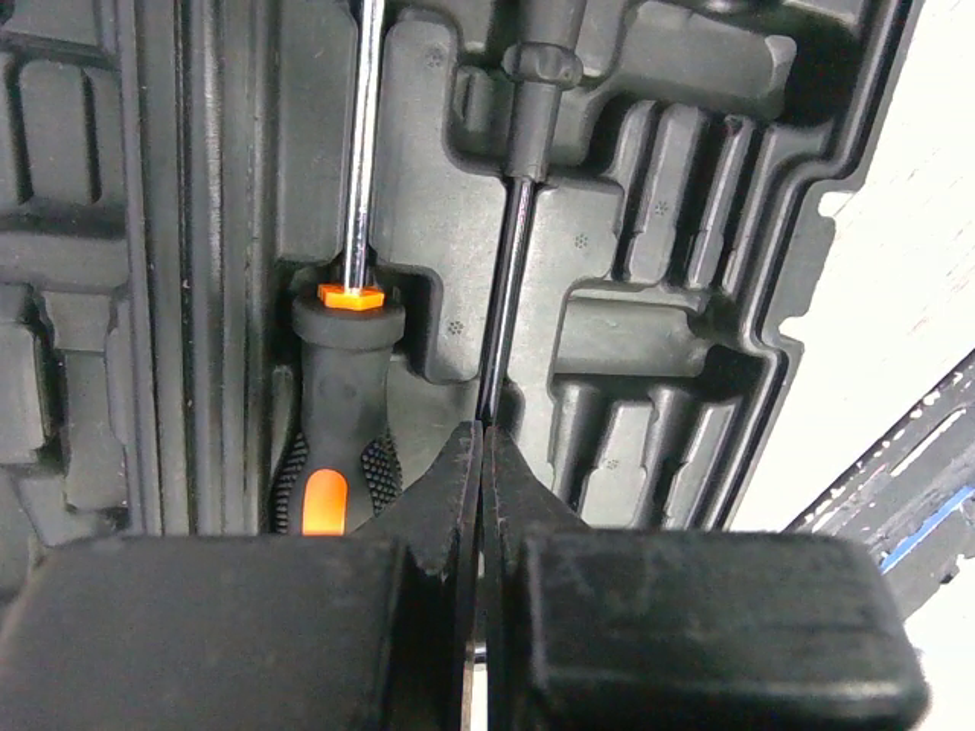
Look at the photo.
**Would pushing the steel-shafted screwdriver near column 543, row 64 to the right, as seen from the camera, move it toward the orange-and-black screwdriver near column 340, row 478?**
no

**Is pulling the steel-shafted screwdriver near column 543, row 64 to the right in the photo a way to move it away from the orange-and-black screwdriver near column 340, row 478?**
yes

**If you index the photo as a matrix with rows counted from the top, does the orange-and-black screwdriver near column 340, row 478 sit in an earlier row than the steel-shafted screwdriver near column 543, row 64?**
no

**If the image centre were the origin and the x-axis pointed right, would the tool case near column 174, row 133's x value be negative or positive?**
negative

